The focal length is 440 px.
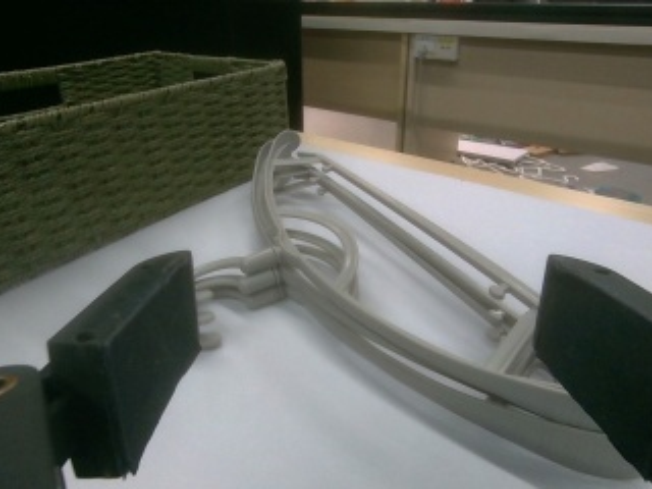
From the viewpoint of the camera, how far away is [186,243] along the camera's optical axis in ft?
1.300

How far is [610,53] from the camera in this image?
136.2cm

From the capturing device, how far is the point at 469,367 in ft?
0.687

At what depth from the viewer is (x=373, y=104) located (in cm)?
196.0

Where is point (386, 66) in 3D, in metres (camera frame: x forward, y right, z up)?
(1.838, 0.250, 0.741)

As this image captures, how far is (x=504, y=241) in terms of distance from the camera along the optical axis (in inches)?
15.14

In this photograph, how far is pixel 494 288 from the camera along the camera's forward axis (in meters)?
0.252

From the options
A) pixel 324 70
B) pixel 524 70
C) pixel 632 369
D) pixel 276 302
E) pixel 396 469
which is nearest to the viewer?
pixel 632 369

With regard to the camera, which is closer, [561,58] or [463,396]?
[463,396]

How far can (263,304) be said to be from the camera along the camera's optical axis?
1.032 feet

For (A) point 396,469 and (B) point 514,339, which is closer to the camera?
(A) point 396,469

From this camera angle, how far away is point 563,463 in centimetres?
20.4

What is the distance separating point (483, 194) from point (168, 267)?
436 mm

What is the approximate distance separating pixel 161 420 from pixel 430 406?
0.145m

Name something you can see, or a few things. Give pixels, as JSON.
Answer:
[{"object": "hangers", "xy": [384, 276]}]

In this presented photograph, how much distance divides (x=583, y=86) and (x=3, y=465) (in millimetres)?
1737

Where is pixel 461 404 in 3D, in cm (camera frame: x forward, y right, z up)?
(22.4, 6.9, -8.1)

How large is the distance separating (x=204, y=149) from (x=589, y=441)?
39.9 centimetres
